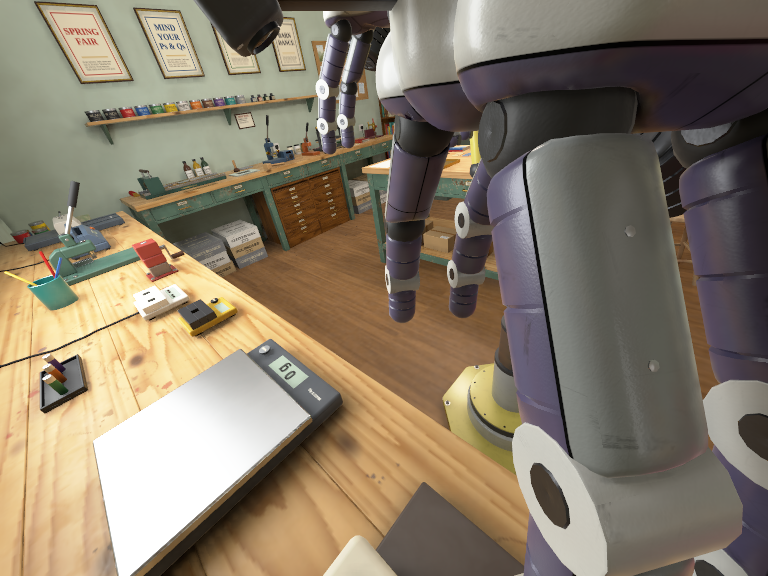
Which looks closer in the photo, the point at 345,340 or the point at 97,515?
the point at 97,515

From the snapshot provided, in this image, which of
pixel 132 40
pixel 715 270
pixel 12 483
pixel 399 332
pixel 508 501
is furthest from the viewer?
pixel 132 40

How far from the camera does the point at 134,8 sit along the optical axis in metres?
2.385

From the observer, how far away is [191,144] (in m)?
2.933

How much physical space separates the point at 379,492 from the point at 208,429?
0.892 ft

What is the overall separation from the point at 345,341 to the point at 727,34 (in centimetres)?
193.7

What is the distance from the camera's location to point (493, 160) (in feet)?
0.219

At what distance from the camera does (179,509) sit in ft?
1.160

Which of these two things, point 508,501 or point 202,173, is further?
point 202,173

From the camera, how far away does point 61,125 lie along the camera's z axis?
7.531ft

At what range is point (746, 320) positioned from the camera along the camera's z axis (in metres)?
0.071

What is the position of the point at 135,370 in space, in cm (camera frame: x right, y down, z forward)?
(-55.6, 18.5, 65.3)

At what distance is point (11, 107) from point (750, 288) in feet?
12.078

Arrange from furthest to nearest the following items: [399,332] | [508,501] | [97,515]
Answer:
1. [399,332]
2. [97,515]
3. [508,501]

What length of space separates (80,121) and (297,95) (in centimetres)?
209.8

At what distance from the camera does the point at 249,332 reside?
714 millimetres

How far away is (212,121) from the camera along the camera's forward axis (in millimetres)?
3007

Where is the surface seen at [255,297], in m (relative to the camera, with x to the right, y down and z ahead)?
(-1.123, 0.083, 2.550)

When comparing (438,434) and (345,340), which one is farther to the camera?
(345,340)

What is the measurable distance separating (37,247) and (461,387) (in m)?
2.374

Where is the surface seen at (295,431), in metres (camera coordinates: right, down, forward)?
(-0.128, 0.208, 0.423)

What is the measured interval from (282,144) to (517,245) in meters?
4.149

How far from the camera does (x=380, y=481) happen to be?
0.396m
